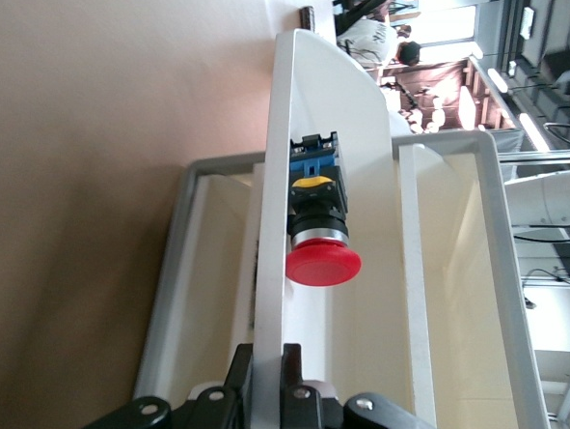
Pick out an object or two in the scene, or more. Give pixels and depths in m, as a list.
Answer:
- button (318,229): 0.182 m

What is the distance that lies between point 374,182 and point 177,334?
8.37 inches

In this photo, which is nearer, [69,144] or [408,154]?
[69,144]

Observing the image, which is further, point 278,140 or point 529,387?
point 529,387

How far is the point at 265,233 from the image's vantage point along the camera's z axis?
0.165m

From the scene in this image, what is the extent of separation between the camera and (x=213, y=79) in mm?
454

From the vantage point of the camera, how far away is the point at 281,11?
28.87 inches

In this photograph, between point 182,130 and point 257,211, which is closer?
point 257,211

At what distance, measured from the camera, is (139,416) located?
0.344ft

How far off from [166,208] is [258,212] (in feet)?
0.305

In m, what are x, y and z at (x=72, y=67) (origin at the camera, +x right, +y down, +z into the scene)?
(-0.145, -0.100, 0.259)

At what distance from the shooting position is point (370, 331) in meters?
0.299

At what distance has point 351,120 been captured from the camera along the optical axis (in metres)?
0.299

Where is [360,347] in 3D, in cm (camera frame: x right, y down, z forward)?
(6.0, 10.6, 29.5)

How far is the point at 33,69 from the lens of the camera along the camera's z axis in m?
0.231

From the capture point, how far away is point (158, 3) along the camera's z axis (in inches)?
13.94

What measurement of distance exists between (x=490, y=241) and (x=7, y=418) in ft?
1.073

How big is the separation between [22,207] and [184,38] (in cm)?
25.6
